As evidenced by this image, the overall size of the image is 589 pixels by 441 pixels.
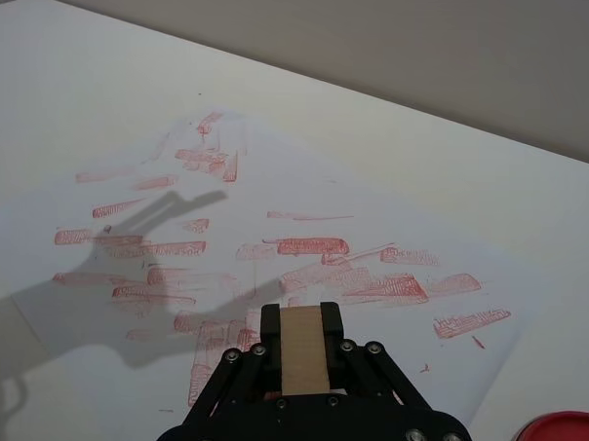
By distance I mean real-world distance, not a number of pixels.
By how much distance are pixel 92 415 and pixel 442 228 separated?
0.21 metres

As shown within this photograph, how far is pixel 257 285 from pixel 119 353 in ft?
0.25

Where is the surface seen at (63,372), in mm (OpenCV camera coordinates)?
(-110, 72, 181)

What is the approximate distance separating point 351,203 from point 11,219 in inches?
8.95

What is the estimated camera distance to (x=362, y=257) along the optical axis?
227 mm

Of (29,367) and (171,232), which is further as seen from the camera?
(171,232)

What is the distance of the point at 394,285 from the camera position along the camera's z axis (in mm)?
213

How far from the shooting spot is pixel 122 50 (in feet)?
1.42

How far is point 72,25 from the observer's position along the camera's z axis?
48.7cm

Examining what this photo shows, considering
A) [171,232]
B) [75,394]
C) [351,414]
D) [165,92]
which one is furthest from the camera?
[165,92]

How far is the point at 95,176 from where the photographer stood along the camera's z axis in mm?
280

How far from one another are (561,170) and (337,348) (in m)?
0.24

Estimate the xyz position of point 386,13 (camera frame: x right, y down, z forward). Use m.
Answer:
(0.079, -0.179, 0.327)

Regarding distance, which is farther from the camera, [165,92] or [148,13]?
[148,13]

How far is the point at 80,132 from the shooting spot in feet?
1.05

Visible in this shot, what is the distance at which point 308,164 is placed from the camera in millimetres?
287

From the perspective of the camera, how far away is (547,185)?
0.27 metres

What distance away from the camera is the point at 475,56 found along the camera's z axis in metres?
0.31

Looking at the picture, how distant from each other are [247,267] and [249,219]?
38 mm

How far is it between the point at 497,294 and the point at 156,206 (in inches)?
8.49

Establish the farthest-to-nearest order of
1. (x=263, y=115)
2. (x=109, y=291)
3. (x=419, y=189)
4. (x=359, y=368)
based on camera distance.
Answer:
(x=263, y=115) > (x=419, y=189) > (x=109, y=291) > (x=359, y=368)

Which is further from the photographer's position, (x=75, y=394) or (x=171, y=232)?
(x=171, y=232)

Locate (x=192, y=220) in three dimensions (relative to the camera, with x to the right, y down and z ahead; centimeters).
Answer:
(-6.6, 0.0, 24.8)
